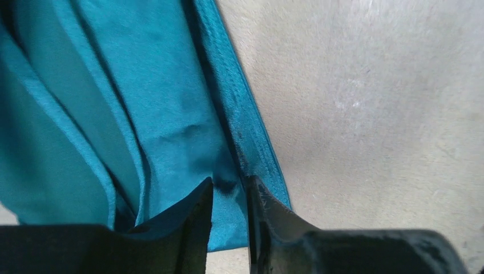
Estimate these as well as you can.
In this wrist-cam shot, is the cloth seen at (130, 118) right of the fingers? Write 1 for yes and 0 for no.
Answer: 0
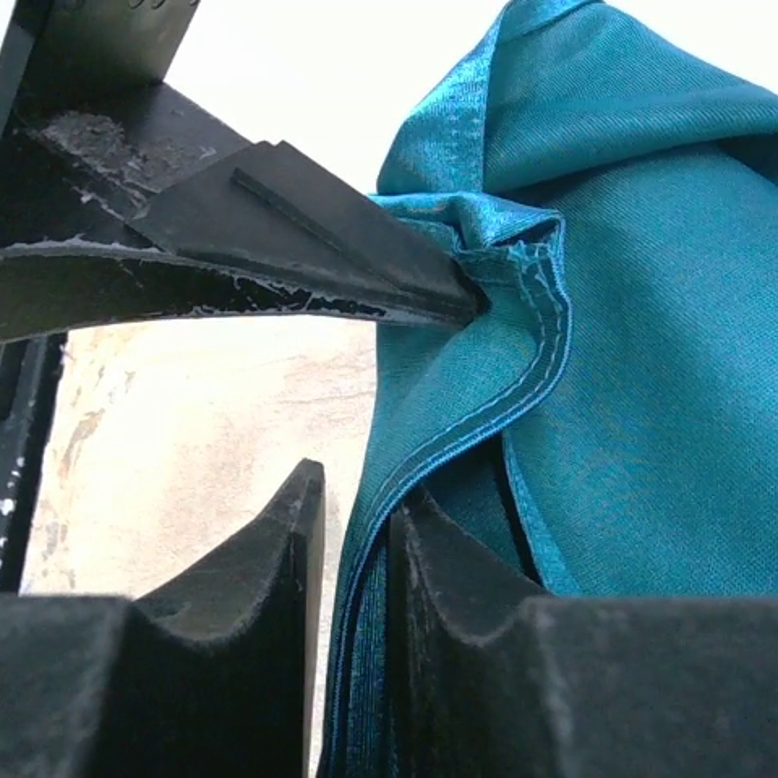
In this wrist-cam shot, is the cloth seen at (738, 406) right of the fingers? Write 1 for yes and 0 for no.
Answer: 1
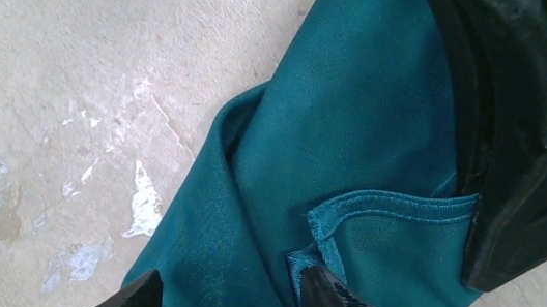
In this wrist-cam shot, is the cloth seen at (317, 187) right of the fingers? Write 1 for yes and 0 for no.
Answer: 1
